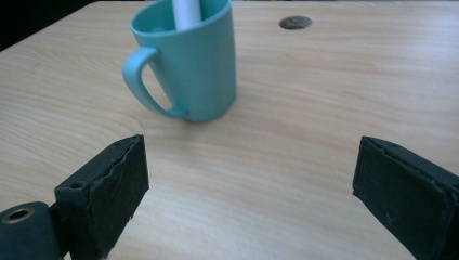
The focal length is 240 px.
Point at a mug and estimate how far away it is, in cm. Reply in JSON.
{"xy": [192, 64], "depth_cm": 19.1}
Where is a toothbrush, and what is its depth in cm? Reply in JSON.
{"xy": [186, 12], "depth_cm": 21.4}
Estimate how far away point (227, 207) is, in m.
0.178
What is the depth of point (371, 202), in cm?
8.3
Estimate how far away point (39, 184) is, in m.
0.223
